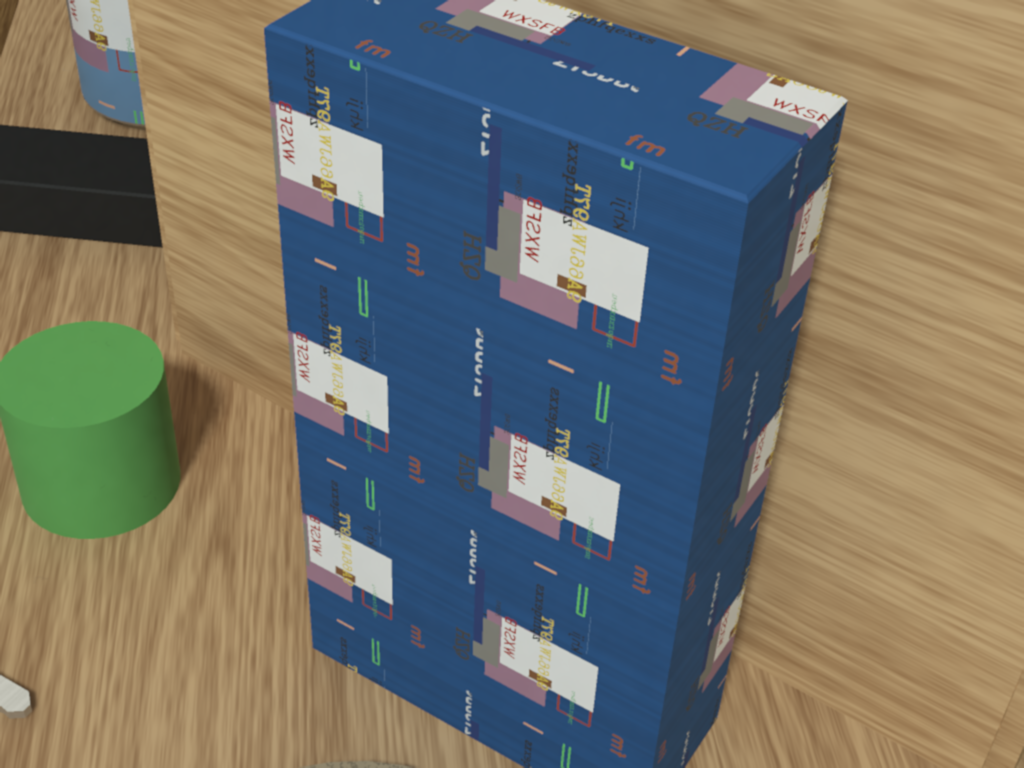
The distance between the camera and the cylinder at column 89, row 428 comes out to 36.8 centimeters.
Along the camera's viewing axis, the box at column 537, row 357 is 26.4 centimeters out.
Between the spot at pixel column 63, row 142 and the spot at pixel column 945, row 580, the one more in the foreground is the spot at pixel column 945, row 580.
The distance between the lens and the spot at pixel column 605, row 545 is 28.2 centimeters.
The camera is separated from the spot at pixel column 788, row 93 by 24.4 centimeters.
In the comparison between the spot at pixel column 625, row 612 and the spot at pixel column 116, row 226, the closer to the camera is the spot at pixel column 625, row 612.
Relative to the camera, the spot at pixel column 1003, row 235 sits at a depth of 26.4 centimeters.
